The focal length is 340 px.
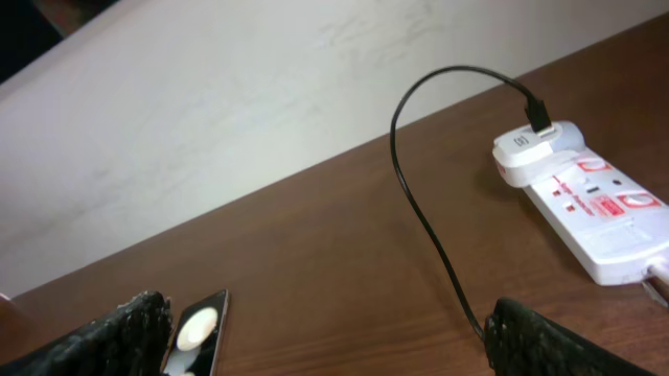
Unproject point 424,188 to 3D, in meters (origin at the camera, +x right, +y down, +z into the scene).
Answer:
(0.117, 0.001, 0.427)

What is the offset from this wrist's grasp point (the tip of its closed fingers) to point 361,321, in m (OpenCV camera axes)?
(0.027, 0.087, 0.213)

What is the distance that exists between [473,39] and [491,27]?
0.100ft

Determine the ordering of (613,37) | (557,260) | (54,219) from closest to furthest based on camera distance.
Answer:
(557,260) < (613,37) < (54,219)

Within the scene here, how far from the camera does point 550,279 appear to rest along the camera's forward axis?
256 mm

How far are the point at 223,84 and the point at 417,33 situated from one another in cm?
32.9

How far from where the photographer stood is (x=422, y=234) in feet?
1.185

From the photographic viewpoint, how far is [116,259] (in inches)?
29.53

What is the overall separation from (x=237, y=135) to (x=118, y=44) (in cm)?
23.5

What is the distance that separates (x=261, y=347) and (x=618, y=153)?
39.7 cm

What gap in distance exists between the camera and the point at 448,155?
1.513ft

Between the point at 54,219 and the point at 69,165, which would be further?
the point at 54,219

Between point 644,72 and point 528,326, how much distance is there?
1.641 ft

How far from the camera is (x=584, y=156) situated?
1.005 ft

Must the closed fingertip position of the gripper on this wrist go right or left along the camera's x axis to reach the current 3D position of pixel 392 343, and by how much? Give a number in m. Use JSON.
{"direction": "right", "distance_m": 0.050}

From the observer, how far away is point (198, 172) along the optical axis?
66.9 centimetres

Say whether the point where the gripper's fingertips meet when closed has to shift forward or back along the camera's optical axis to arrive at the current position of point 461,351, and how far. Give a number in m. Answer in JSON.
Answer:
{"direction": "forward", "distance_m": 0.149}

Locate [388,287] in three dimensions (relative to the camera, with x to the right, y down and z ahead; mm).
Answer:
(54, 96, 325)

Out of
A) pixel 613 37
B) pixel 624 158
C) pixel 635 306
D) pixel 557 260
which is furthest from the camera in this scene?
pixel 613 37

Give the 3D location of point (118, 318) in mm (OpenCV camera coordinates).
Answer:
(-47, 29, 75)

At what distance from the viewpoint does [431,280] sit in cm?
30.8

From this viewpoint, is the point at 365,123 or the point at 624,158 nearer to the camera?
the point at 624,158

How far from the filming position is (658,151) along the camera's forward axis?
11.98 inches

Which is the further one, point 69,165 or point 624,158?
point 69,165

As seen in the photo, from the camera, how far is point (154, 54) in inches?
21.88

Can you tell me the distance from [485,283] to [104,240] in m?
0.812

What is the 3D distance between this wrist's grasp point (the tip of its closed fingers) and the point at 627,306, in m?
0.232
